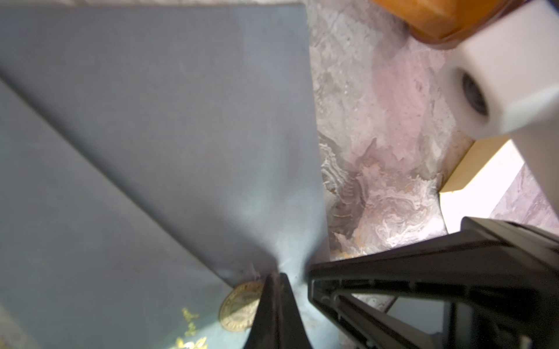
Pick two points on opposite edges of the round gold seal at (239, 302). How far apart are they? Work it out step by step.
Actual span ≈ 2.4 cm
Opposite edges: (231, 331), (246, 282)
Span in pixels = √((246 - 231)² + (331 - 282)²) = 51 px
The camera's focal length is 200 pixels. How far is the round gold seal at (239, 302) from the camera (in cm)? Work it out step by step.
Distance = focal length × actual span / span in pixels = 200 × 2.4 / 51 = 9.4 cm
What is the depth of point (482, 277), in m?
0.06
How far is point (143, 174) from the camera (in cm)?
6.3
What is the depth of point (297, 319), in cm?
6.6
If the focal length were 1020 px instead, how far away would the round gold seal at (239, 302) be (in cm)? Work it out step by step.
Distance = focal length × actual span / span in pixels = 1020 × 2.4 / 51 = 48.0 cm
